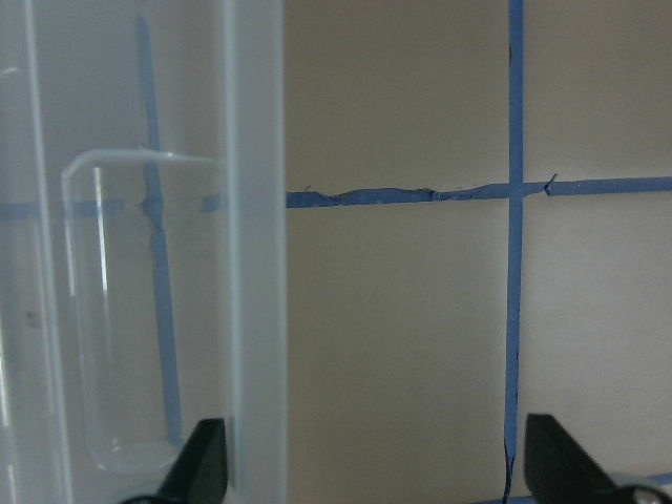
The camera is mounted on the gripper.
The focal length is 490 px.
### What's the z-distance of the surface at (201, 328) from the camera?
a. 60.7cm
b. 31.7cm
b

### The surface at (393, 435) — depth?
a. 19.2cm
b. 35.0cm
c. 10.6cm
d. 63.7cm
b

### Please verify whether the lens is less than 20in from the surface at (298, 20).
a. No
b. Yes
b

